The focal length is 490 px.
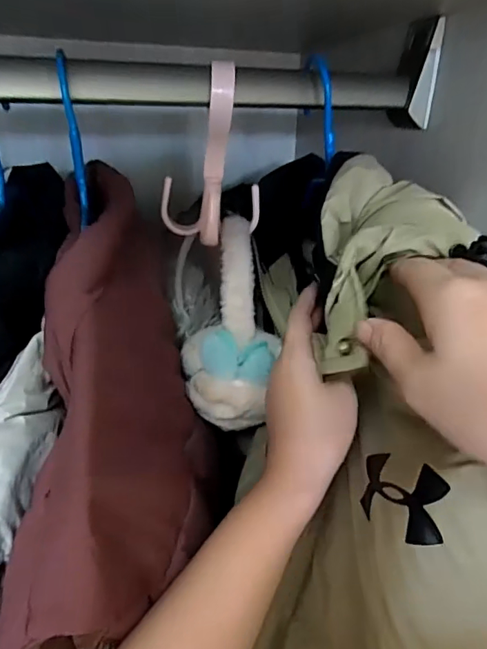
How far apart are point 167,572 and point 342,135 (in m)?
0.42

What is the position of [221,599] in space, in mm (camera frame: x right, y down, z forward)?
(-12, 153, 270)

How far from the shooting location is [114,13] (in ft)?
2.15

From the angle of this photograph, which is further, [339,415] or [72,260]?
[339,415]

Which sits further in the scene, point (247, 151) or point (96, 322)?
point (247, 151)

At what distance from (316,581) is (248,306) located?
0.20 meters

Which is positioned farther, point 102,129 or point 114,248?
point 102,129

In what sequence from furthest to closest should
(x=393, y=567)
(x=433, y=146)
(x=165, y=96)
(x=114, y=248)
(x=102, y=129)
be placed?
(x=102, y=129) → (x=433, y=146) → (x=165, y=96) → (x=114, y=248) → (x=393, y=567)

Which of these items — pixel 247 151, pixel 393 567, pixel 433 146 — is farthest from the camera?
pixel 247 151

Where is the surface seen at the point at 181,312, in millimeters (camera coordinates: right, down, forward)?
(-56, -11, 442)

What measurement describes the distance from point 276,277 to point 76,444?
296mm

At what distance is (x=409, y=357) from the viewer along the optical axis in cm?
21.9

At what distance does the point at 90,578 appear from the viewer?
0.659 feet

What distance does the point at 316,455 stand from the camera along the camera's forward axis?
0.31 meters

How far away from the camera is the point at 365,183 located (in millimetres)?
326

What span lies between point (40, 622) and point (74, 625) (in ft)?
0.04

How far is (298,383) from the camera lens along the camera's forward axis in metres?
0.33

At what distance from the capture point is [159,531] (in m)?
0.28

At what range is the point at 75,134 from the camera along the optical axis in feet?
1.05

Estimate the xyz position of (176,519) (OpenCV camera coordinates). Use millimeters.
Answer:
(-42, 120, 300)

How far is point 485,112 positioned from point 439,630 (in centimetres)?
33.4

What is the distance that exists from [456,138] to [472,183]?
3.9 cm

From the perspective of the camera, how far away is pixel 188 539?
310 millimetres
